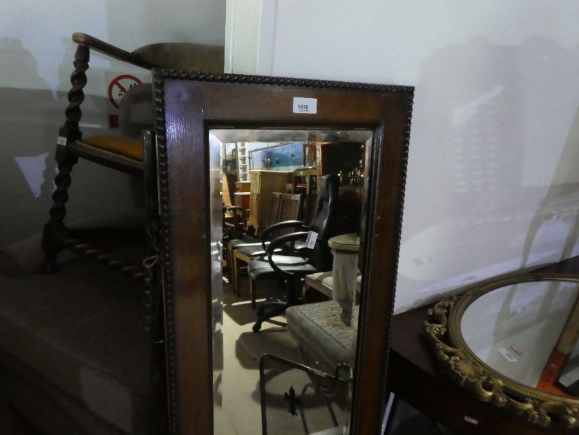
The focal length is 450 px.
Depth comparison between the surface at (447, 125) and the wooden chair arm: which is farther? wooden chair arm
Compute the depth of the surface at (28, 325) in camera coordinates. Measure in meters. 1.46
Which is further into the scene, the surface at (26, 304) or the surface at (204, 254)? surface at (26, 304)
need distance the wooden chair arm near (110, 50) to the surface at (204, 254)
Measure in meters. 1.09
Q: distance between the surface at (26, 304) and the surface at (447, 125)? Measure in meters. 1.55
